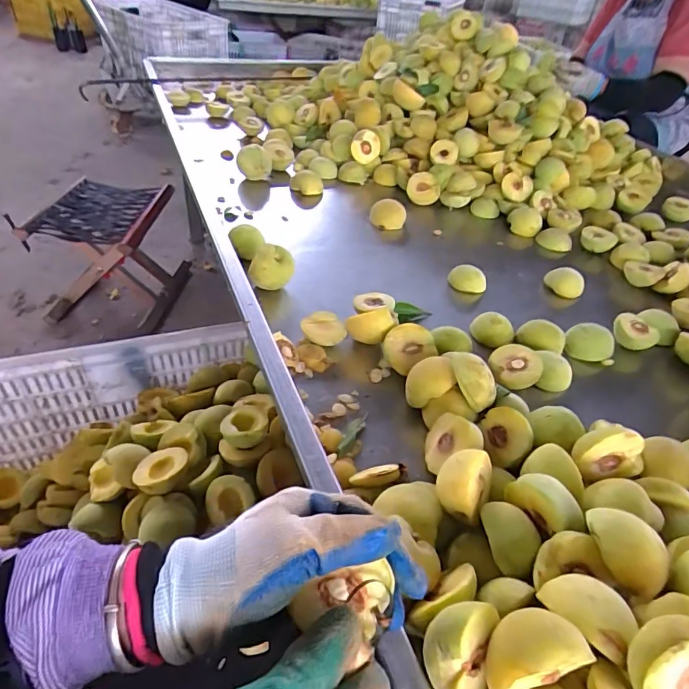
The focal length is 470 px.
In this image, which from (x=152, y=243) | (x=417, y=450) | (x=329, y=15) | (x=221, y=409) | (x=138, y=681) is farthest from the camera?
(x=329, y=15)

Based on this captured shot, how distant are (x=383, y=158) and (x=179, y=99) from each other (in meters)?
0.51

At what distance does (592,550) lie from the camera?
1.030 feet

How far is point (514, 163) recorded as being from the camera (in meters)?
0.87

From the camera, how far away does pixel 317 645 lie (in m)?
0.21

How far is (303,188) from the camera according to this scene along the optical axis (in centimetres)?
79.5

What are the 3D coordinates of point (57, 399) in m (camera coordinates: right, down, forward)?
(-0.406, 0.078, 0.661)

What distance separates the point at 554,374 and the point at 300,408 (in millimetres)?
295

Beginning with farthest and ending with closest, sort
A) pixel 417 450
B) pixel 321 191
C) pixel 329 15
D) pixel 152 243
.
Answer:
pixel 329 15
pixel 152 243
pixel 321 191
pixel 417 450

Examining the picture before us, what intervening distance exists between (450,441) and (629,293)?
19.31 inches

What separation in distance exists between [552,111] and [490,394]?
2.308 ft

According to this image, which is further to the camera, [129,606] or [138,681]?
[138,681]

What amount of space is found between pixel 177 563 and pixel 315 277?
1.480ft

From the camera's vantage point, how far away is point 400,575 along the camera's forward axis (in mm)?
255

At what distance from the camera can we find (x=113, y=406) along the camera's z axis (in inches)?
27.78

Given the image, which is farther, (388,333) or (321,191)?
(321,191)

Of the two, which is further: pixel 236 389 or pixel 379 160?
pixel 379 160

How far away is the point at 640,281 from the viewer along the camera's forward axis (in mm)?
705

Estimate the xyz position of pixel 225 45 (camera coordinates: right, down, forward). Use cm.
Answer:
(-42.8, -107.9, 168.5)

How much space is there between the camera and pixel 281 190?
827mm

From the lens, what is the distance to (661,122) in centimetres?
126.7

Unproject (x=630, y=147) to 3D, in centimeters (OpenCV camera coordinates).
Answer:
(60.4, -41.5, 98.4)

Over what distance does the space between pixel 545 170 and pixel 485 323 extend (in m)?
0.46
